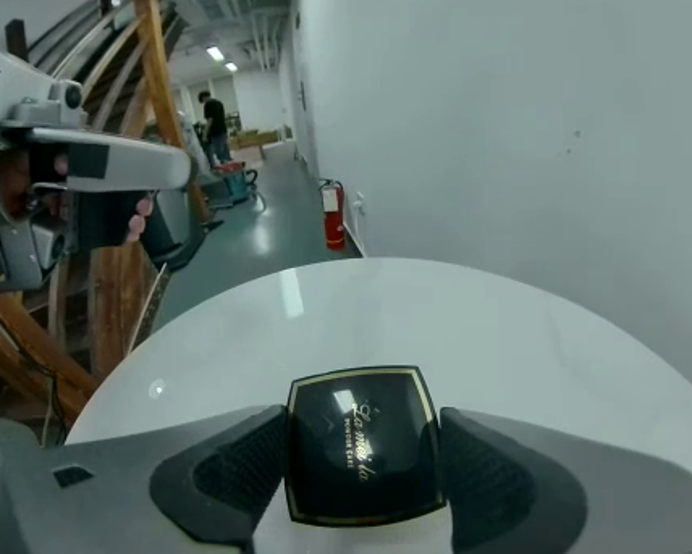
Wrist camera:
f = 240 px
Taking depth into account, what's the distance between pixel x=353, y=168 and pixel x=359, y=109? Answer in a sentence.
Answer:
The distance separating pixel x=353, y=168 and pixel x=359, y=109 is roughly 350mm.
Which has the larger distance to the camera, pixel x=438, y=123 or pixel x=392, y=377? Answer in a sentence.
Answer:
Of pixel x=438, y=123 and pixel x=392, y=377, the camera is farther from pixel x=438, y=123.
Which is farther away in this picture, pixel x=366, y=496 or pixel x=379, y=218? Answer in a sentence.
Answer:
Of pixel x=366, y=496 and pixel x=379, y=218, the one with the larger depth is pixel x=379, y=218.
Taking 600mm as the threshold, is pixel x=353, y=168 beyond it from the camera?
Answer:
yes
what depth is pixel x=359, y=109 at
Answer in a sentence.
Answer:
The depth at pixel x=359, y=109 is 986mm.
Pixel x=303, y=89 — depth? Answer in a sentence.
Answer:
Measured from the camera, pixel x=303, y=89 is 2368mm away.
